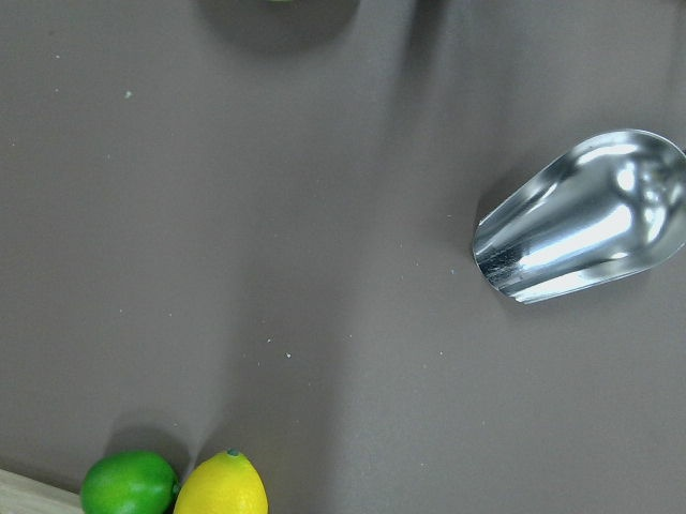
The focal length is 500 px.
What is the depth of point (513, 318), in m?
0.369
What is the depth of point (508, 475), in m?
0.369
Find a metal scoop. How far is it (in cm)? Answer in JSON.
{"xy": [596, 218], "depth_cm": 33.9}
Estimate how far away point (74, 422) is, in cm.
40.0
